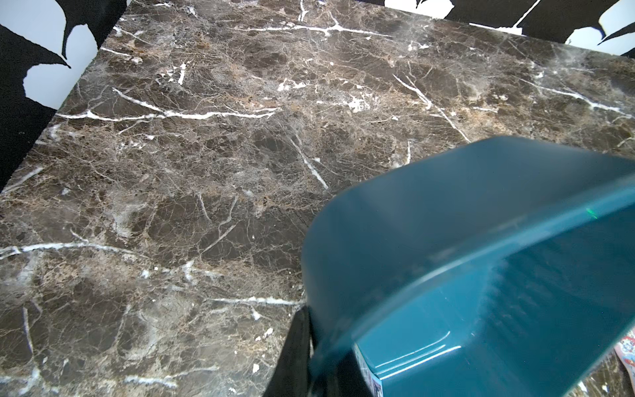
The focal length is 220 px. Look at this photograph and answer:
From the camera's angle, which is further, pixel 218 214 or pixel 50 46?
pixel 50 46

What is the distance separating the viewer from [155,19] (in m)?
0.365

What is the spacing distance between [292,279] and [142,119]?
278mm

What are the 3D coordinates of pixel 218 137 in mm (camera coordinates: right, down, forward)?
(-125, -68, 299)

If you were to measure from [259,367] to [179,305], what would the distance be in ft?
0.322

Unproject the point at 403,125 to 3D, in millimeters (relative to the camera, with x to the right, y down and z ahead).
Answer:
(138, -94, 336)

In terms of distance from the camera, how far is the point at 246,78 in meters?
0.339

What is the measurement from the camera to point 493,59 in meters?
0.409

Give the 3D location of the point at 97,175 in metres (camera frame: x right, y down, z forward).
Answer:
(-0.256, -0.018, 0.265)

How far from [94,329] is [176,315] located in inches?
2.87

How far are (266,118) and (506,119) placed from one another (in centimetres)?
38.1

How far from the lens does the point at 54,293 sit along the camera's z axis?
0.720ft

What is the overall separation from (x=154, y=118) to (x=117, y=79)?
0.289 feet

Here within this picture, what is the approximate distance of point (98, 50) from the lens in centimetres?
35.8

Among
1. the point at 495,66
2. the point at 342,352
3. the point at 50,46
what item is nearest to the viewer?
the point at 342,352

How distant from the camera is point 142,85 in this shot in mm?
316

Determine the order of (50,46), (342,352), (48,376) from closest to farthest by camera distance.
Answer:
(342,352) → (48,376) → (50,46)

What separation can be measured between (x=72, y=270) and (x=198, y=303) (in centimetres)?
13.2

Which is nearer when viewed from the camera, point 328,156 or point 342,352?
point 342,352

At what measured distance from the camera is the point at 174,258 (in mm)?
241

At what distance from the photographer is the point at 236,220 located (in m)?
0.262

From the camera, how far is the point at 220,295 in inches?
9.18

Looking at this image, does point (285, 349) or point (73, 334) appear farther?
point (73, 334)
